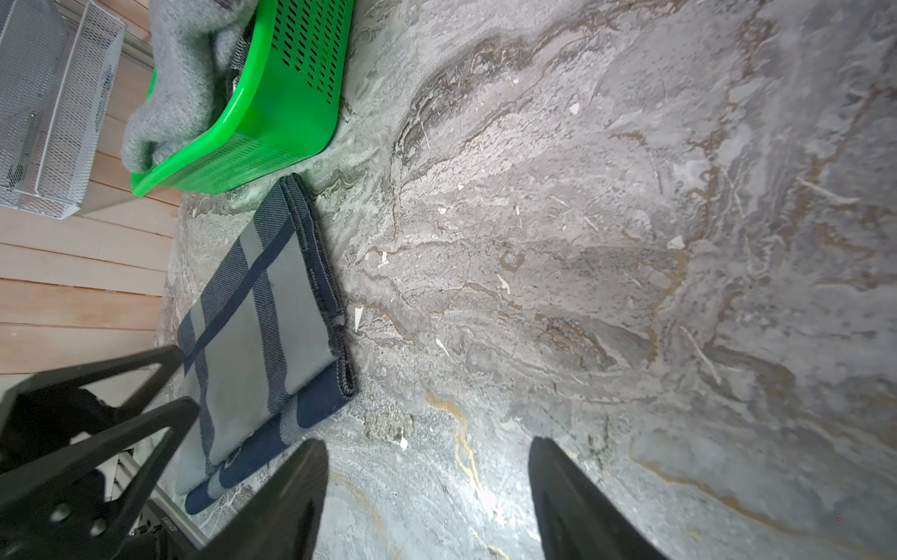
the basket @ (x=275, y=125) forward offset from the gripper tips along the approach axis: 23.7 centimetres
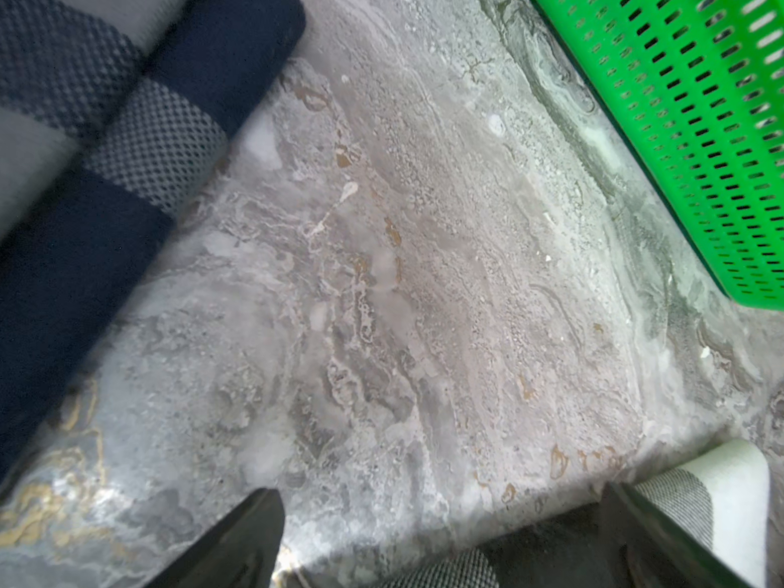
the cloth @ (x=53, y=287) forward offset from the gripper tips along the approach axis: 1.9 centimetres
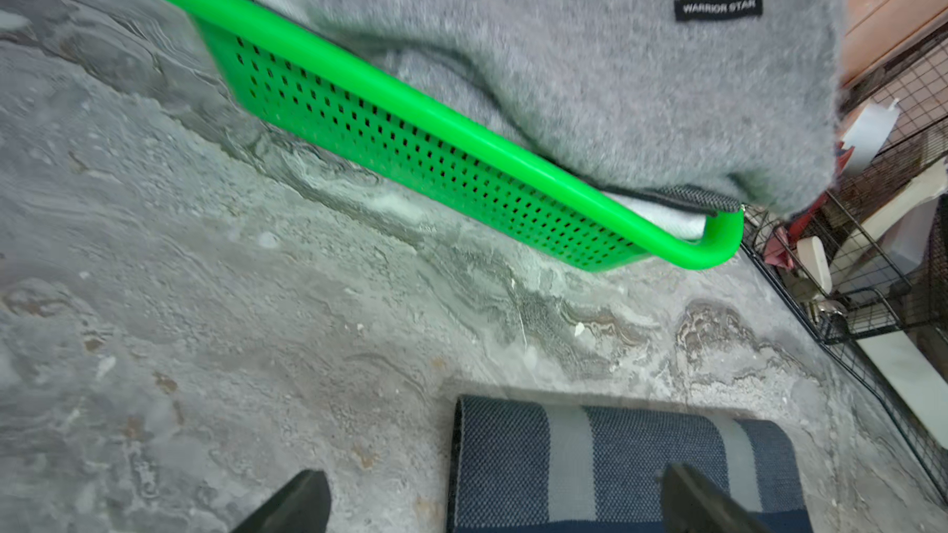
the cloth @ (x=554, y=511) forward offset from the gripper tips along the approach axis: 5.9 centimetres
